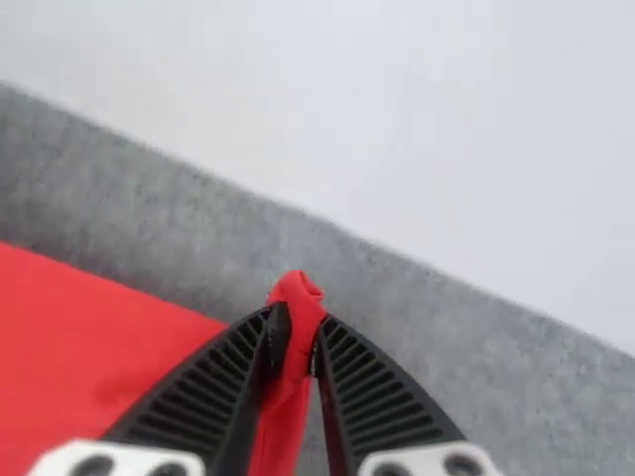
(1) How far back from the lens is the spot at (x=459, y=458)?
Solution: I'd estimate 7.5 cm.
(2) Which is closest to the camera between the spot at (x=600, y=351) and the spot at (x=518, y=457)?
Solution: The spot at (x=518, y=457) is closer to the camera.
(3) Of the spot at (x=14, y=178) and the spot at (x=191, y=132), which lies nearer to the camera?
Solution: That's the spot at (x=14, y=178).
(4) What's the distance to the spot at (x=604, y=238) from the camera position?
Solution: The depth is 29.4 cm.
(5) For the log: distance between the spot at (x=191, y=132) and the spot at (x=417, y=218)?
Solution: Close to 15.7 cm.
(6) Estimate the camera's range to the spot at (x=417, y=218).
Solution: 30.7 cm or so.
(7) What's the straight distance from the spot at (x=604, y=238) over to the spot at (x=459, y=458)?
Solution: Looks like 27.3 cm.
